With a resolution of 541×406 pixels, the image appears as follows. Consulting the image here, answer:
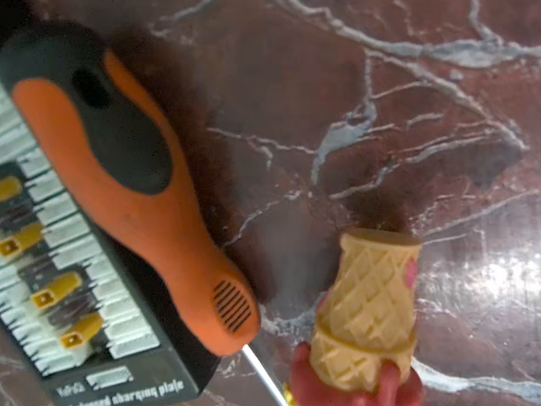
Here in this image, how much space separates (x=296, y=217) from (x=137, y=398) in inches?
3.52

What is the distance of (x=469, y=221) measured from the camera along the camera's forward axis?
11.0cm

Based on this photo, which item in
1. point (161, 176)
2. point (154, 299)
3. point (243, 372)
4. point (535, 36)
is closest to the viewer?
point (535, 36)

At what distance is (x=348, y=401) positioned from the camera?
0.330 ft

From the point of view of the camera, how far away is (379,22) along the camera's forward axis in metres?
0.101

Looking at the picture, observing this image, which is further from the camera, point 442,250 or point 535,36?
point 442,250

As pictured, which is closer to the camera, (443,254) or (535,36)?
(535,36)

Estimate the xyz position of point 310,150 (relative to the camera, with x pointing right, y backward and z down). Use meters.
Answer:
(0.013, -0.119, -0.015)

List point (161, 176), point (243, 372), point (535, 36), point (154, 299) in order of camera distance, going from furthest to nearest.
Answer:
point (243, 372)
point (154, 299)
point (161, 176)
point (535, 36)

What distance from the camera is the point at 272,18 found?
0.110 metres

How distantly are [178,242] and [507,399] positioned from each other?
0.399 feet

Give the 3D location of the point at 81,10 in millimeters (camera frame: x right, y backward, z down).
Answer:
(-54, -129, -53)

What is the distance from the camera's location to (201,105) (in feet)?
0.415

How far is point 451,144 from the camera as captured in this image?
4.11 inches

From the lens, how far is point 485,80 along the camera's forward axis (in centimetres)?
9.6

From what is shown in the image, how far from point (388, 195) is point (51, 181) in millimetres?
102

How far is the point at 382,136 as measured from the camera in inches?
4.35

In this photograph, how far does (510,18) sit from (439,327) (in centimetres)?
9.0

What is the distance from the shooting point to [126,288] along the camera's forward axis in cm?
13.8

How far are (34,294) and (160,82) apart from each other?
83mm

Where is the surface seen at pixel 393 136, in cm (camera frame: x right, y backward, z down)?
(3.6, -10.9, -1.8)
